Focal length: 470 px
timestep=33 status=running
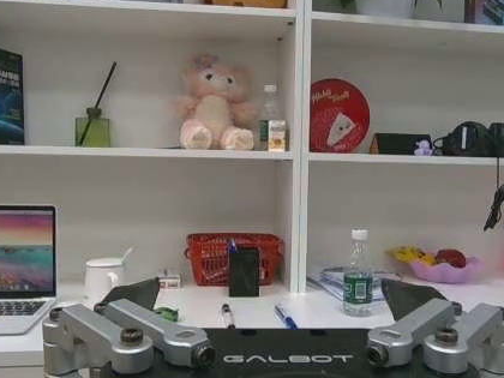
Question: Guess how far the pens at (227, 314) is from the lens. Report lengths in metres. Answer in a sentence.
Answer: Looking through the camera, the pens at (227, 314) is about 0.9 m away.

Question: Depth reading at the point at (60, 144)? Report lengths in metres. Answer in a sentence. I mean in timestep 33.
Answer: Relative to the camera, the point at (60, 144) sits at a depth of 1.3 m.

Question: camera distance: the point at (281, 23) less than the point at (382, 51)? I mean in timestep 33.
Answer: yes

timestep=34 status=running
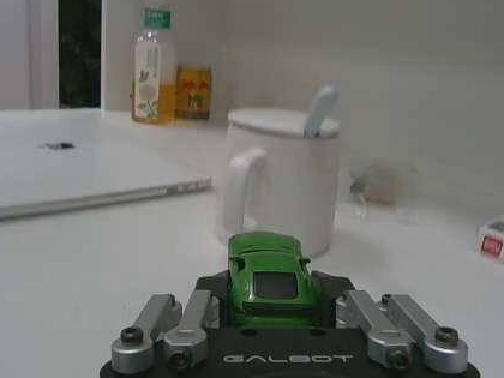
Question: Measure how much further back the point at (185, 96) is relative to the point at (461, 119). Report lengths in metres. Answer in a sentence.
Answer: From the camera, the point at (185, 96) is more distant than the point at (461, 119) by 0.2 m.

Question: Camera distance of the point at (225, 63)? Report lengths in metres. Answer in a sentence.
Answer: From the viewpoint of this photo, the point at (225, 63) is 0.9 m away.

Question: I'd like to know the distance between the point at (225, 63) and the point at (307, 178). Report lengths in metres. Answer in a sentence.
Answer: The segment joining the point at (225, 63) and the point at (307, 178) has a length of 0.6 m.

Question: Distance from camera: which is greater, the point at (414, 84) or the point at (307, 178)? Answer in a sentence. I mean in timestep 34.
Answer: Measured from the camera, the farther of the point at (414, 84) and the point at (307, 178) is the point at (414, 84).

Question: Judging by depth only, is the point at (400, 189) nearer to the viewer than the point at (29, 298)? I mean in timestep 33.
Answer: no

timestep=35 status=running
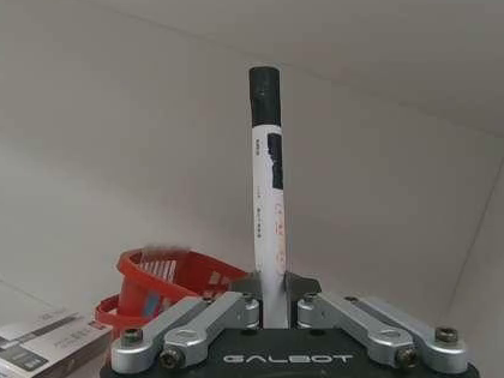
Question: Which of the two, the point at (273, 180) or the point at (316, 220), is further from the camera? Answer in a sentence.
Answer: Of the point at (273, 180) and the point at (316, 220), the one with the larger depth is the point at (316, 220).

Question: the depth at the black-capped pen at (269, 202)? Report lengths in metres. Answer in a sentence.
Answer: The black-capped pen at (269, 202) is at a depth of 0.2 m.

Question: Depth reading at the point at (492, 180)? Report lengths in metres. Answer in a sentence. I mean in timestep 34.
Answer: The estimated depth of the point at (492, 180) from the camera is 0.6 m.

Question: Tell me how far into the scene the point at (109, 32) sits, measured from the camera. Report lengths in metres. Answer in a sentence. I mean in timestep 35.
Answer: The point at (109, 32) lies at roughly 0.5 m from the camera.

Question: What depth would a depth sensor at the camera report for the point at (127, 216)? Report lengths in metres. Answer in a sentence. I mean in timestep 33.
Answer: The distance from the camera to the point at (127, 216) is 1.3 m.

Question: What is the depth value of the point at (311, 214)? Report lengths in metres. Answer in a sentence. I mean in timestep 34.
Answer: The distance from the camera to the point at (311, 214) is 0.3 m.

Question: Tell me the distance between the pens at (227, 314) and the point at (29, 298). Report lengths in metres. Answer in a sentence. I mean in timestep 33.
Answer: The Euclidean distance from the pens at (227, 314) to the point at (29, 298) measures 0.4 m.

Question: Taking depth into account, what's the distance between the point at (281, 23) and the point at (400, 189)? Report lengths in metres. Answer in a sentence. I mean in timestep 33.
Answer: Measured point to point, the point at (281, 23) and the point at (400, 189) are 0.6 m apart.

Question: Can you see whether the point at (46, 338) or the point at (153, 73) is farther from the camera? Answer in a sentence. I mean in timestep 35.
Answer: Between the point at (46, 338) and the point at (153, 73), the object deeper in the scene is the point at (153, 73).

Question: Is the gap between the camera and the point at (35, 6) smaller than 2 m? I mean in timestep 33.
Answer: yes

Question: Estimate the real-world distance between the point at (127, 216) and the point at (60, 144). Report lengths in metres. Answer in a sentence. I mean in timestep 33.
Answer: Taking depth into account, the point at (127, 216) and the point at (60, 144) are 0.3 m apart.

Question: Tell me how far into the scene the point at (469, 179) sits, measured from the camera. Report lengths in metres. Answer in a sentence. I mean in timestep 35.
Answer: The point at (469, 179) lies at roughly 0.4 m from the camera.

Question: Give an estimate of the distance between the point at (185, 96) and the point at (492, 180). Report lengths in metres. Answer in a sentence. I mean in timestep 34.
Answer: As the crow flies, the point at (185, 96) to the point at (492, 180) is 0.5 m.

